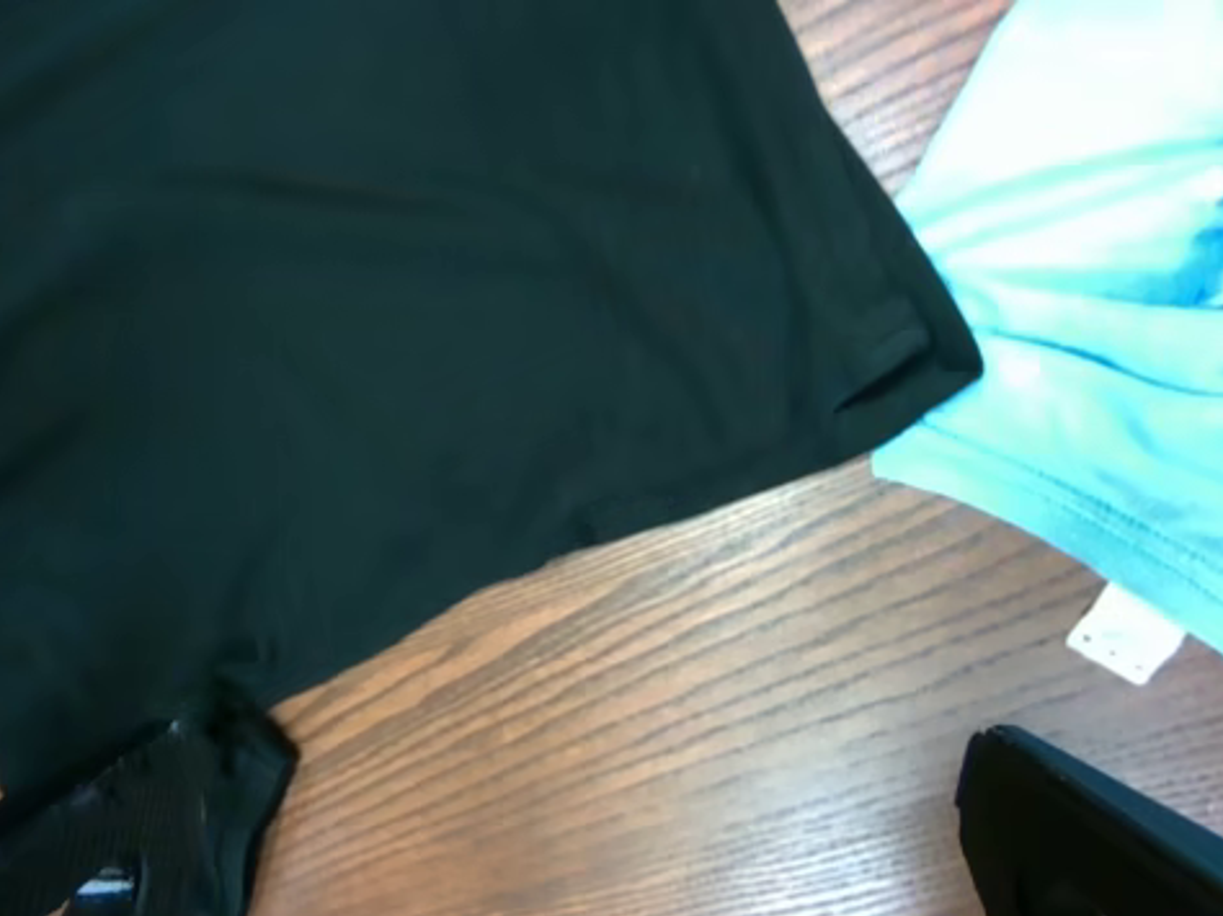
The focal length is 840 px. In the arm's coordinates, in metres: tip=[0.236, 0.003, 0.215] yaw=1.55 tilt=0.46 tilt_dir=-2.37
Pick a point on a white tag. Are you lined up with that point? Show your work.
White tag: at (1121, 636)
Going straight down, the gripper lands at: (786, 490)
Offset right in the picture: about 0.111 m
Offset up in the picture: about -0.043 m
Picture right, in the arm's axes = (cos(yaw), sin(yaw)) = (cos(1.55), sin(1.55)) = (0.021, 1.000)
Picture up, in the arm's axes = (-sin(yaw), cos(yaw)) = (-1.000, 0.021)
Move = offset right * picture right + offset up * picture up = 0.111 * (0.021, 1.000) + (-0.043) * (-1.000, 0.021) = (0.045, 0.110) m
New position = tip + move = (0.236, 0.003) + (0.045, 0.110) = (0.281, 0.113) m
Distance to move = sqrt(0.045^2 + 0.110^2) = 0.119 m
Lined up (within 0.02 m)? 0.119 >= 0.02, so no
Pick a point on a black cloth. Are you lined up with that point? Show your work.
Black cloth: at (303, 305)
Going straight down, the gripper lands at: (786, 490)
Offset right in the picture: about -0.215 m
Offset up in the picture: about 0.073 m
Picture right, in the arm's axes = (cos(yaw), sin(yaw)) = (cos(1.55), sin(1.55)) = (0.021, 1.000)
Picture up, in the arm's axes = (-sin(yaw), cos(yaw)) = (-1.000, 0.021)
Move = offset right * picture right + offset up * picture up = -0.215 * (0.021, 1.000) + 0.073 * (-1.000, 0.021) = (-0.078, -0.213) m
New position = tip + move = (0.236, 0.003) + (-0.078, -0.213) = (0.158, -0.210) m
Distance to move = sqrt((-0.078)^2 + (-0.213)^2) = 0.227 m
Lined up (within 0.02 m)? 0.227 >= 0.02, so no
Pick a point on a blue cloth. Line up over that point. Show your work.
Blue cloth: at (1157, 202)
Going straight down, the gripper lands at: (786, 490)
Offset right in the picture: about 0.111 m
Offset up in the picture: about 0.096 m
Picture right, in the arm's axes = (cos(yaw), sin(yaw)) = (cos(1.55), sin(1.55)) = (0.021, 1.000)
Picture up, in the arm's axes = (-sin(yaw), cos(yaw)) = (-1.000, 0.021)
Move = offset right * picture right + offset up * picture up = 0.111 * (0.021, 1.000) + 0.096 * (-1.000, 0.021) = (-0.094, 0.113) m
New position = tip + move = (0.236, 0.003) + (-0.094, 0.113) = (0.142, 0.116) m
Distance to move = sqrt((-0.094)^2 + 0.113^2) = 0.147 m
Already lined up (within 0.02 m)? 0.147 >= 0.02, so no
